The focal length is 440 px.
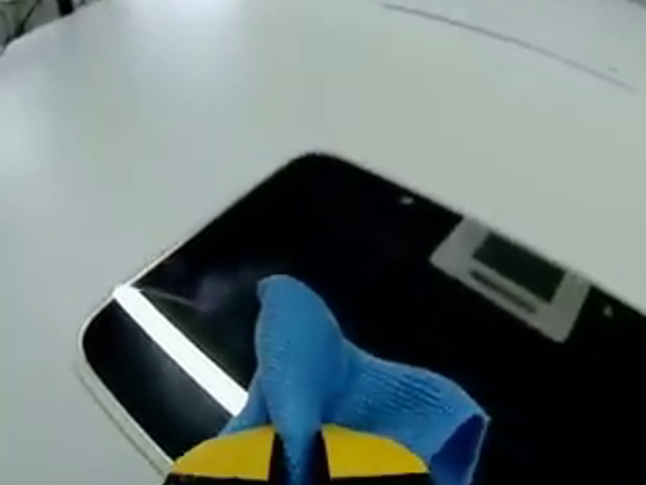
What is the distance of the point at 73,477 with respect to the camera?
11.6 centimetres

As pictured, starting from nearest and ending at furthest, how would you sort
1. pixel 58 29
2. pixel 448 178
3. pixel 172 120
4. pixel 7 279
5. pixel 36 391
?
pixel 36 391
pixel 7 279
pixel 448 178
pixel 172 120
pixel 58 29

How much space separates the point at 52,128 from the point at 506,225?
311mm

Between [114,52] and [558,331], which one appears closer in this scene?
[558,331]

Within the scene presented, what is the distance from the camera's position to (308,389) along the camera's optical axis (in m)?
0.115

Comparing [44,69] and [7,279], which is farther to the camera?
[44,69]

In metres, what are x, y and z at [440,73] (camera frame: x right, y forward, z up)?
(0.095, 0.318, 0.132)

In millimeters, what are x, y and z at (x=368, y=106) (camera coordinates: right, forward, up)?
(31, 277, 89)

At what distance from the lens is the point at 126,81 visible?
0.323m

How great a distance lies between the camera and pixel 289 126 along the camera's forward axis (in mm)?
260

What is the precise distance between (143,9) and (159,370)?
54.3 cm

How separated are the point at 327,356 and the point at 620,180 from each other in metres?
0.225

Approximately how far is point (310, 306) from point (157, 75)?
0.917ft

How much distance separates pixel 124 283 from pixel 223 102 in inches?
6.45

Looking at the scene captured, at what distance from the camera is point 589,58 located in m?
0.377

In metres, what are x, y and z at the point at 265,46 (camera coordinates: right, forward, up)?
(-0.048, 0.359, 0.175)

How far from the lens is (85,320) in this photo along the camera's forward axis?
0.162 metres

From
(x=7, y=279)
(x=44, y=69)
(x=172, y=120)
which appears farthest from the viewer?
(x=44, y=69)

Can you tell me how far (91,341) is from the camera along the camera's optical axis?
0.149 m

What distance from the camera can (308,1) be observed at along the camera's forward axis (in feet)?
1.543

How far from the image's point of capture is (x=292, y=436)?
0.337ft

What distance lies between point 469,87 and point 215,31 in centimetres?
25.8

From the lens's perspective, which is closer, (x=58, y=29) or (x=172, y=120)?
(x=172, y=120)
